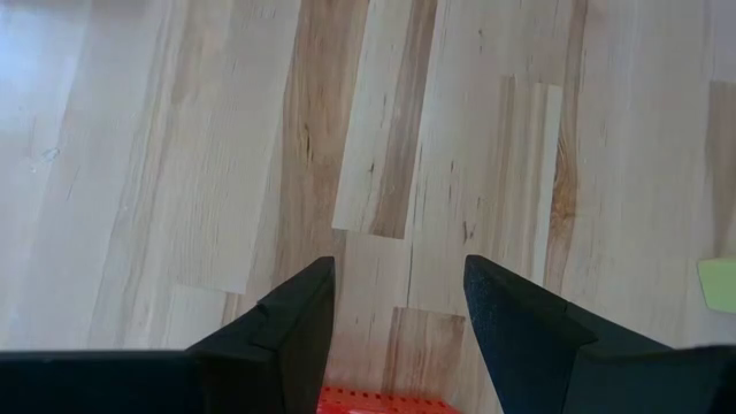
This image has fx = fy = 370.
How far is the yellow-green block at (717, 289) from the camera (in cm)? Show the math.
True span: about 3.1 cm
Opposite edges: (717, 259), (717, 309)
Span in pixels = 309 - 259 = 50 px
Distance = focal length * true span / span in pixels = 370 * 3.1 / 50 = 22.9 cm
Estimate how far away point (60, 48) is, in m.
0.235
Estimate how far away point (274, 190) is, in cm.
22.9
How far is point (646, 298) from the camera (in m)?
0.225
